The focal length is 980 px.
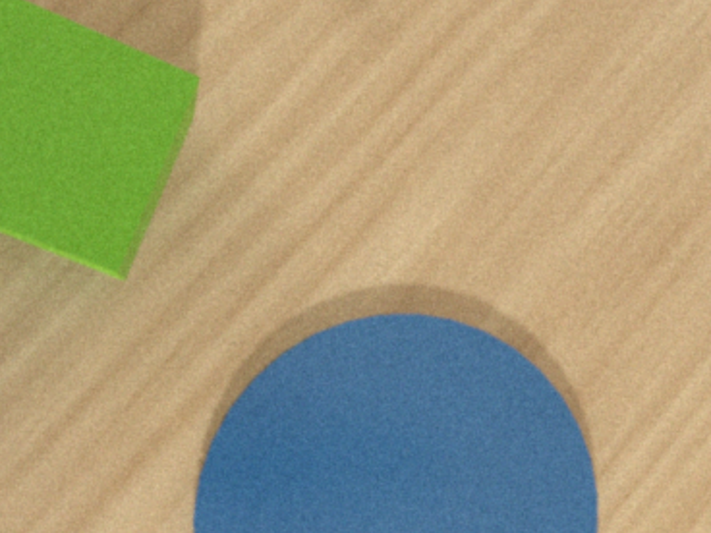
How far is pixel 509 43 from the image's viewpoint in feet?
0.808

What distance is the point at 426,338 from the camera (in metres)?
0.234

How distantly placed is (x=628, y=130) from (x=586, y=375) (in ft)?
0.210

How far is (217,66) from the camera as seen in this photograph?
9.12 inches

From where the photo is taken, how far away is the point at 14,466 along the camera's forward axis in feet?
0.716

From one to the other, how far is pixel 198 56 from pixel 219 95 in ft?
0.033

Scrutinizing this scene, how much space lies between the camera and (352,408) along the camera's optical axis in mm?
230

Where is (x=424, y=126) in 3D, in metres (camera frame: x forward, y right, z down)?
(0.241, 0.017, -0.034)

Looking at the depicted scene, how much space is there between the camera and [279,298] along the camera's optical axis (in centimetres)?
23.2

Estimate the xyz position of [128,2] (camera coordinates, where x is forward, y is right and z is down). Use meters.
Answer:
(0.228, -0.052, -0.061)

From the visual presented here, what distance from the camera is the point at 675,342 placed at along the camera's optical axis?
0.251 m

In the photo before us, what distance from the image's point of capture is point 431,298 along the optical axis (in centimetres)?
23.9
